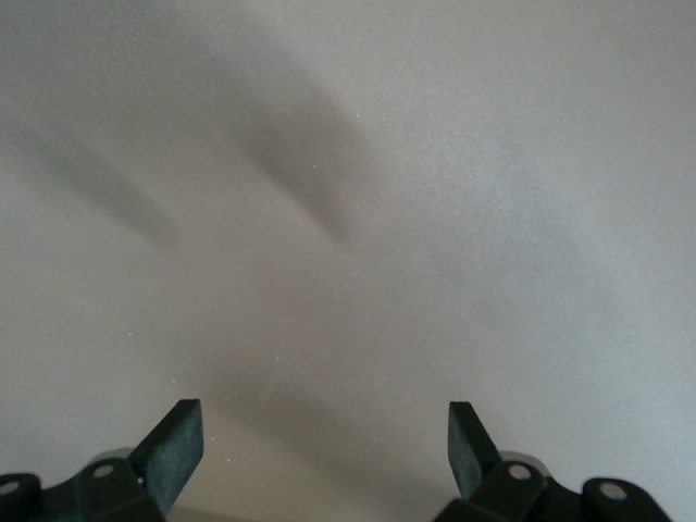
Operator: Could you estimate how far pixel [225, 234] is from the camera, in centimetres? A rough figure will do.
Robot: Approximately 22 centimetres.
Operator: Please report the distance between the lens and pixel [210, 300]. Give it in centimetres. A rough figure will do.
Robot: 24 centimetres or so.
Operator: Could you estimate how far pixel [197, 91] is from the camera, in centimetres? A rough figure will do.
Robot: Roughly 19 centimetres.
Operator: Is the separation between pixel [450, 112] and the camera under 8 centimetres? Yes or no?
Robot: no
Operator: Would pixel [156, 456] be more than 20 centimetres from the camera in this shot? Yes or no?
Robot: no
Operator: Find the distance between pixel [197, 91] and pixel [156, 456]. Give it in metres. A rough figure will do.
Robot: They're about 0.15 metres apart.
